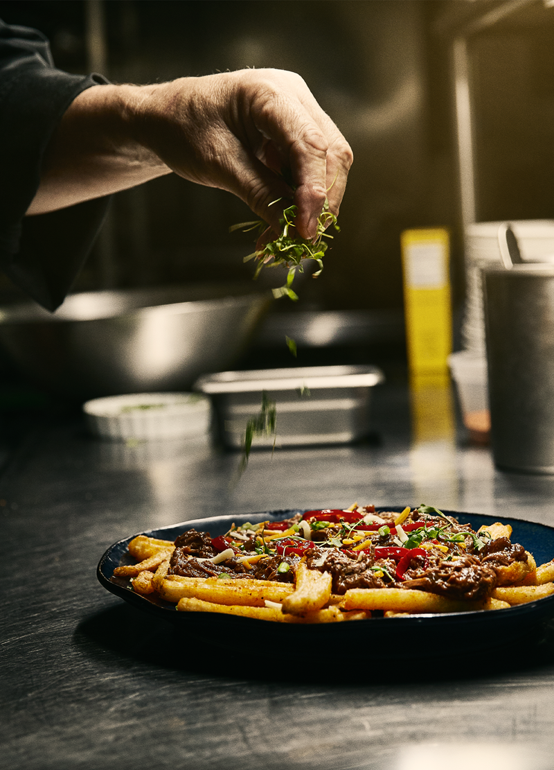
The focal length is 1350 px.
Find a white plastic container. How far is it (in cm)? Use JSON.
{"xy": [149, 416], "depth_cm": 133.6}
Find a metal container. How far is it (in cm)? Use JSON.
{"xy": [296, 403], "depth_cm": 126.3}
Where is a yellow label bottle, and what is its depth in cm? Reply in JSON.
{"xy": [427, 300], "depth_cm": 163.5}
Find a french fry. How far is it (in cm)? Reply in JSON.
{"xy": [260, 612], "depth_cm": 74.3}
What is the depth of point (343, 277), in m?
1.92
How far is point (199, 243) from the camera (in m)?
1.96
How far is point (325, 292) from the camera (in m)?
1.91
